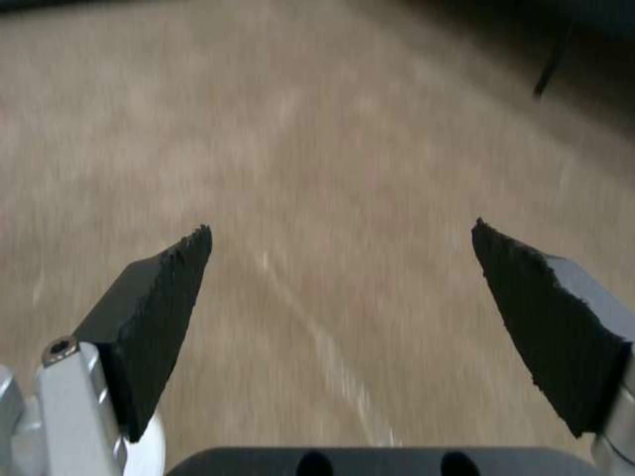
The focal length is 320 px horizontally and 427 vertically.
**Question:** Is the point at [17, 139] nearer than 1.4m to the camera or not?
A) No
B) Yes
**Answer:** B

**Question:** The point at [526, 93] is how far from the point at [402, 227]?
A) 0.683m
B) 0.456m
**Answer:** A

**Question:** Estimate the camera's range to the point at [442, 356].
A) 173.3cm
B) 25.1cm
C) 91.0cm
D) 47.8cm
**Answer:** D

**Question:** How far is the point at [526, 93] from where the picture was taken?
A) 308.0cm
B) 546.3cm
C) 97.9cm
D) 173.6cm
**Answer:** C

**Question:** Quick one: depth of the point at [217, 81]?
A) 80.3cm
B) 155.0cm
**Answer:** A

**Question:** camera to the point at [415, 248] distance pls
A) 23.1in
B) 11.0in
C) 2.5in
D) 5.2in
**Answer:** A

